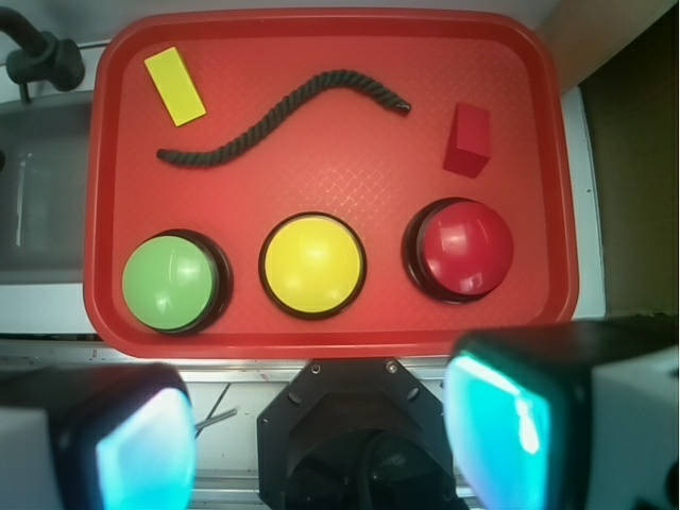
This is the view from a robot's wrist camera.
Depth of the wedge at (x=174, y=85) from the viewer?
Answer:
0.290 metres
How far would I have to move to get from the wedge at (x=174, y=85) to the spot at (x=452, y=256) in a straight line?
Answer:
0.269 metres
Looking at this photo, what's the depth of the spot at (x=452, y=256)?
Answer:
0.263 metres
